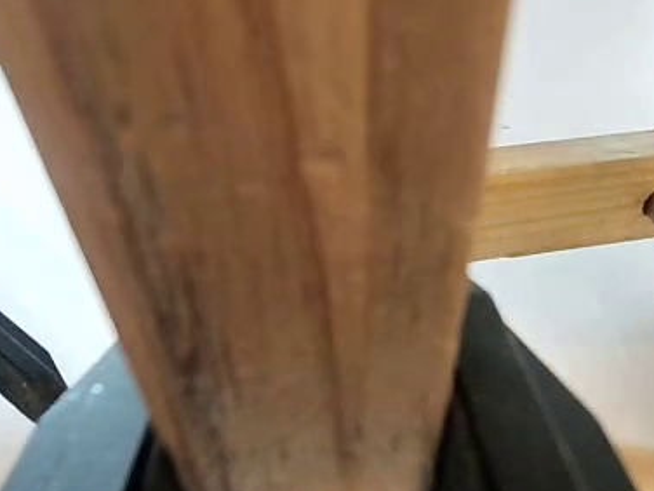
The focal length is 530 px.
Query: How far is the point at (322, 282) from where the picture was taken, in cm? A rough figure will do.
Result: 5 cm.
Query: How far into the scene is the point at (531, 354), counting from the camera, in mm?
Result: The camera is 69 mm from the point at (531, 354).
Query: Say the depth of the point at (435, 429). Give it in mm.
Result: It's 64 mm away.
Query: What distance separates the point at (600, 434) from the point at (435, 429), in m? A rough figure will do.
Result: About 0.02 m apart.
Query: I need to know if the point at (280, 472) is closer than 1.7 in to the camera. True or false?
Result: false
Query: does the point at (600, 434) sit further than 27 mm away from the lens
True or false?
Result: true
